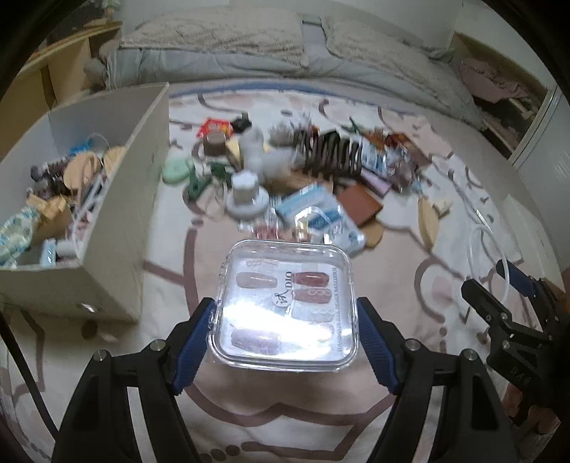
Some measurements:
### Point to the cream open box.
(x=118, y=213)

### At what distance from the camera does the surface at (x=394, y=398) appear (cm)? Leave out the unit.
14.6

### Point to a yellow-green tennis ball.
No yellow-green tennis ball in this image

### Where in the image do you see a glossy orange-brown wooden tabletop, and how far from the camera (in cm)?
No glossy orange-brown wooden tabletop in view

